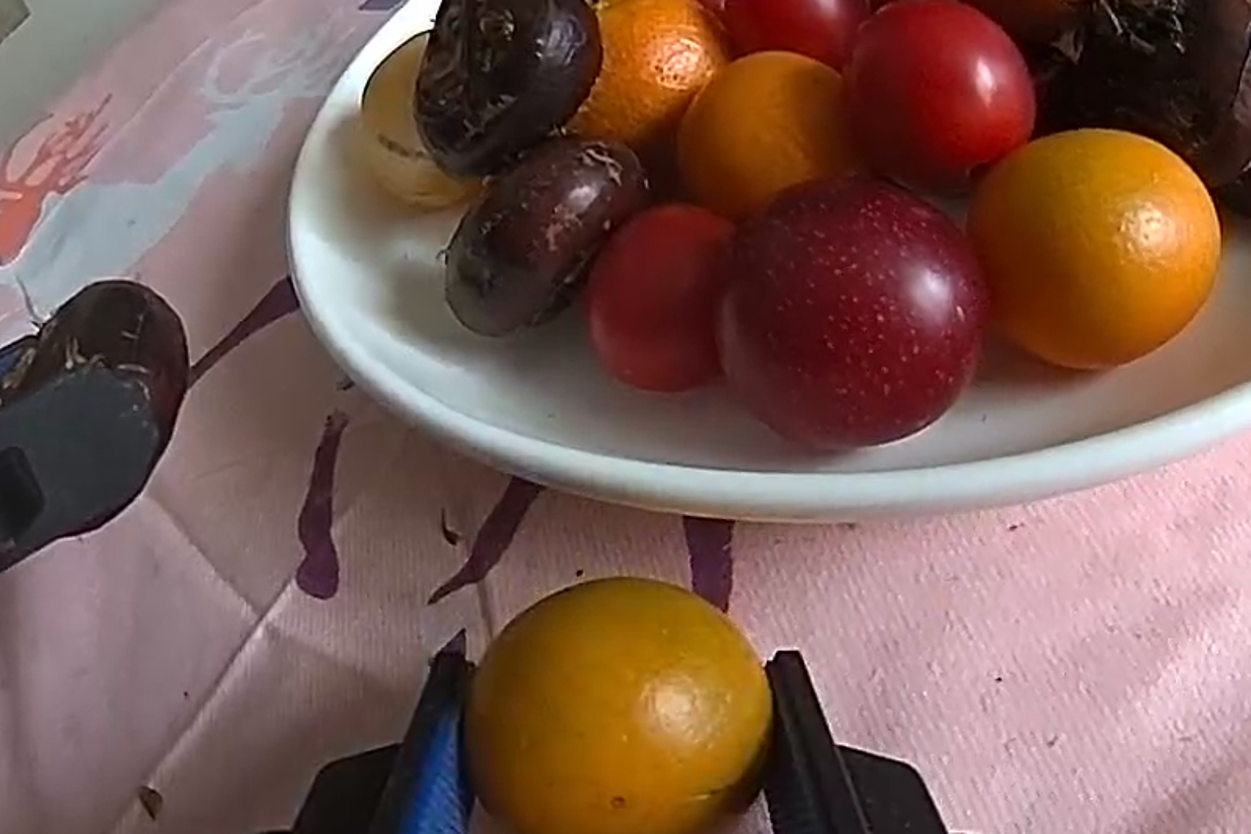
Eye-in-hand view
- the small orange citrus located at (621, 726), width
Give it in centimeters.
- Probably around 3.4 cm.
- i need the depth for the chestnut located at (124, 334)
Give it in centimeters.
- Close to 12.1 cm.
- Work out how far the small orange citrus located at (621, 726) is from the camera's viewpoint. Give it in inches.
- It's 3.9 in away.
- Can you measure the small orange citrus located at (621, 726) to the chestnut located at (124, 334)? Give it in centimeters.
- It comes to 8.6 cm.
